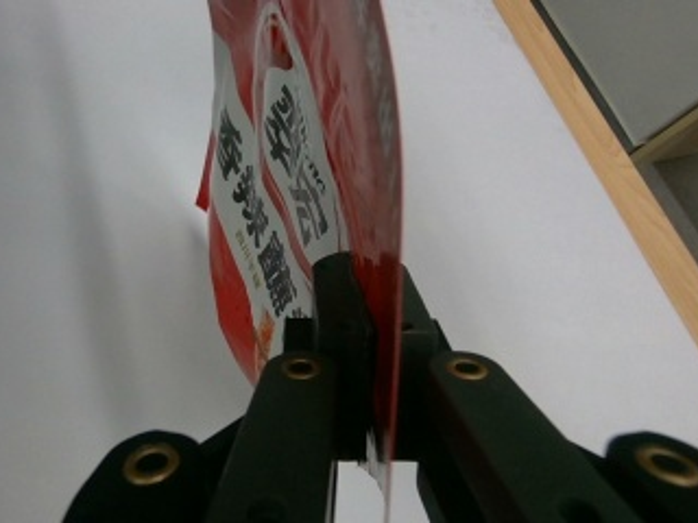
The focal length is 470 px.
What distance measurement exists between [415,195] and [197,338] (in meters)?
0.191

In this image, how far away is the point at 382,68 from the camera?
0.073 m

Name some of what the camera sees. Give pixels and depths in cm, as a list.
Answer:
- packet [310,164]: 10.4 cm

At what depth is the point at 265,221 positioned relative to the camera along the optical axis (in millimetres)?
151

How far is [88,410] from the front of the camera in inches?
9.05

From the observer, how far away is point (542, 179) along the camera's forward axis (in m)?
0.412

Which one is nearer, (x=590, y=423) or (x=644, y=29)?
(x=590, y=423)

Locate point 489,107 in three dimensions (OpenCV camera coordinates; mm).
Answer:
(123, -136, 429)

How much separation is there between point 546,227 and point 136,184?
309 millimetres

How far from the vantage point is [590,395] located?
33.7 cm

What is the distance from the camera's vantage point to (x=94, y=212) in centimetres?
27.2

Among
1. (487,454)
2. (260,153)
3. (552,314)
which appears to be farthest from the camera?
(552,314)

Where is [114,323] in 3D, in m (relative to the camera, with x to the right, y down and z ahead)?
(-0.130, 0.034, 0.251)

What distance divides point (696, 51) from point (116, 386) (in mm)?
1506

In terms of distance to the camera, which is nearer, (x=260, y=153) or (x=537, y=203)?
(x=260, y=153)

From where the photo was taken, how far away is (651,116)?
136.3 centimetres

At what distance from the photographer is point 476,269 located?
35.0cm
